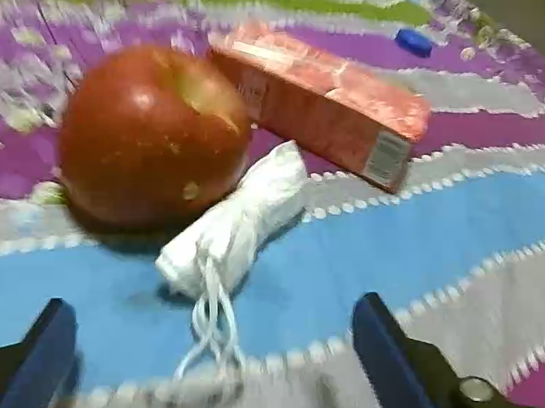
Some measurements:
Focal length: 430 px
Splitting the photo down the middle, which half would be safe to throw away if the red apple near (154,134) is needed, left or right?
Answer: Right
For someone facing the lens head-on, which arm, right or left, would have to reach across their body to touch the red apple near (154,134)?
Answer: Left
